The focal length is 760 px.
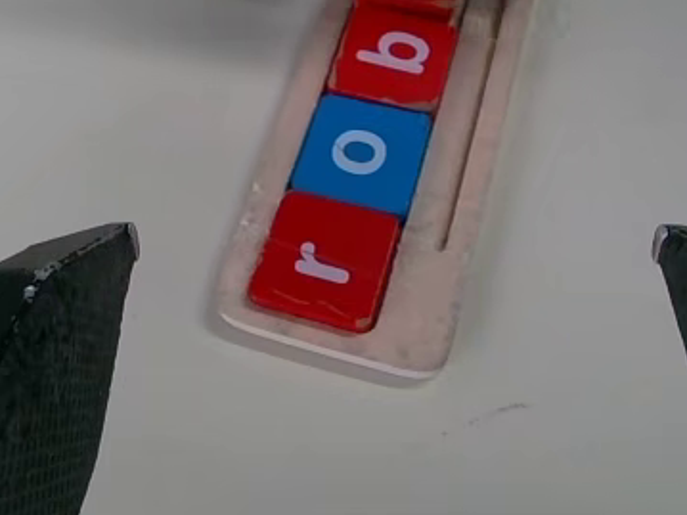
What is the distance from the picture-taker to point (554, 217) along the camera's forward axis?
0.195m

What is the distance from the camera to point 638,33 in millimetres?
216

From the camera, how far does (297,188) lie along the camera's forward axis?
0.191 m

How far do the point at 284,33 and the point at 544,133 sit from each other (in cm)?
8.0

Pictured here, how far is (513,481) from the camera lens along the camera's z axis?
0.559 feet

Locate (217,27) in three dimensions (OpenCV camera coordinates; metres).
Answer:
(-0.037, -0.068, 0.219)

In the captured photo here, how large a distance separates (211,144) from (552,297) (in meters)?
0.097

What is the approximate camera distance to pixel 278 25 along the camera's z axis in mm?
219

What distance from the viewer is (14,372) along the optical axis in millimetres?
67

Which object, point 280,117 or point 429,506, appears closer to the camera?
point 429,506

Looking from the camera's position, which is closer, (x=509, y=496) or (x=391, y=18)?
(x=509, y=496)

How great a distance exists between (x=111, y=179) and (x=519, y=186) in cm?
10.8

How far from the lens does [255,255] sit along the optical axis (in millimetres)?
188

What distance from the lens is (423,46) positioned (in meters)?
0.208

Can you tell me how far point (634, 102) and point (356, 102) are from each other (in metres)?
0.077

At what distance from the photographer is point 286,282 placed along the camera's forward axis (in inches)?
7.15

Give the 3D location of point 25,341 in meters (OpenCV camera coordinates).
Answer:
(-0.029, 0.008, 0.069)

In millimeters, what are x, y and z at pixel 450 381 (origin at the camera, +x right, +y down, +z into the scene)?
(25, 29, 180)

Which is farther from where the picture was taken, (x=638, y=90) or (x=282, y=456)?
(x=638, y=90)

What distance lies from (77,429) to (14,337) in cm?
1.8

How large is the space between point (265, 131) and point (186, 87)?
0.089 feet
